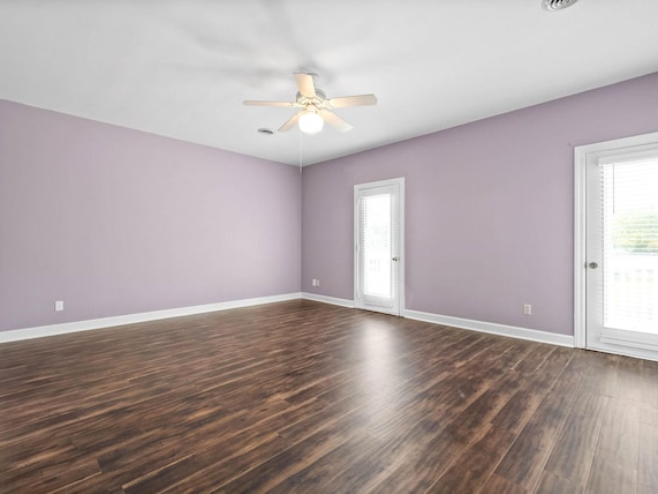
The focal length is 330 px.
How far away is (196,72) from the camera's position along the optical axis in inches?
124

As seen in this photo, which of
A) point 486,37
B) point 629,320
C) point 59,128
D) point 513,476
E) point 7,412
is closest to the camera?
point 513,476

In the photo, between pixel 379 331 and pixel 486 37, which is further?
pixel 379 331

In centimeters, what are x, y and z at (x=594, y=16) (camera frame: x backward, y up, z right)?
(-249, 167, 192)

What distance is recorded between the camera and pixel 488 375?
2.94 m

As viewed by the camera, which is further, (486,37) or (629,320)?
(629,320)

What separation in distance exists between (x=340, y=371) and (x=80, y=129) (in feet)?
14.6

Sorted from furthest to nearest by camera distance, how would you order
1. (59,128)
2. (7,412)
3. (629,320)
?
(59,128) > (629,320) > (7,412)

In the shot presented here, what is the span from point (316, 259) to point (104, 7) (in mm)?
5074

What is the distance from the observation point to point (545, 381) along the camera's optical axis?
2.85 meters

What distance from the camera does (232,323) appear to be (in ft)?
15.5

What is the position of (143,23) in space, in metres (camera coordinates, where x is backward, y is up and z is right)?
(-2.44, 1.67, -1.39)

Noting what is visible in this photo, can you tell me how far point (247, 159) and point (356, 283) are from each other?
3.04m

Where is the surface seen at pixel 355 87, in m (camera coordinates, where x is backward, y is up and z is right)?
(-3.46, 1.65, 0.27)

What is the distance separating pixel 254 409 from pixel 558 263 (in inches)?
143

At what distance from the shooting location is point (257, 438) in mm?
1943

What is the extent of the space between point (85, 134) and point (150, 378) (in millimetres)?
3438

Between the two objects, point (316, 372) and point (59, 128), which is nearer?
point (316, 372)

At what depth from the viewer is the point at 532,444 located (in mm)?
1941

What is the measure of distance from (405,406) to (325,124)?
3568 millimetres

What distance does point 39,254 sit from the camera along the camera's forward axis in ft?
12.9

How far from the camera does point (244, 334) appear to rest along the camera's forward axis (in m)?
4.19

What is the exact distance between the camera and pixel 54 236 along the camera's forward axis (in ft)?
13.3
